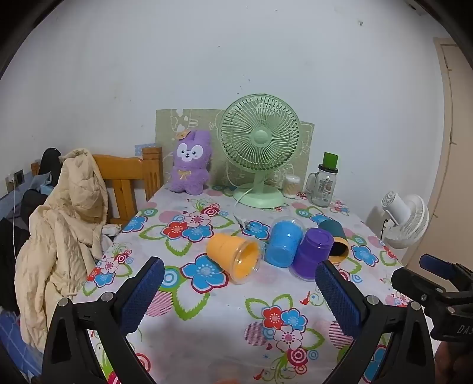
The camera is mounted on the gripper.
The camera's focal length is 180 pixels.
In image pixel coordinates, with x growing rightward, does the purple plush toy have a larger x value than the blue cup at x=284, y=244? No
Suppose the picture is mirrored top-to-bottom. Is the purple plush toy then to the right or left of the purple cup at x=312, y=254? Left
To crop this photo so the orange cup at x=233, y=257 is cut out but the purple cup at x=312, y=254 stays in, which side should be trimmed: left or right? Left
Suppose someone insists the purple plush toy is not closer to the camera than the orange cup at x=233, y=257. Are they wrong or right? Right
Does the purple cup at x=312, y=254 fail to be farther from the camera than the green desk fan? Yes
